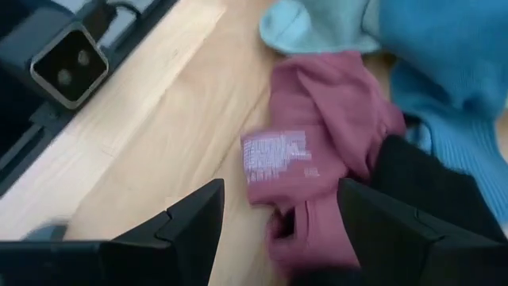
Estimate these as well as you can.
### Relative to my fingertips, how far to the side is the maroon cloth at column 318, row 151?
right by 1.2 inches

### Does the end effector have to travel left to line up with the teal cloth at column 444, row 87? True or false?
false

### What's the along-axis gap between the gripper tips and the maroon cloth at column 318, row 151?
approximately 2.1 inches

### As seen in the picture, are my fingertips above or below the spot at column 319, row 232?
above

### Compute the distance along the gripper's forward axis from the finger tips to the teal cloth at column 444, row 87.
approximately 3.7 inches

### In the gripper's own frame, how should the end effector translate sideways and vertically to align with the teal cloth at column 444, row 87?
right by 5.1 inches / up by 1.1 inches

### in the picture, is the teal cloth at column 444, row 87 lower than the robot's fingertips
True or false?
false

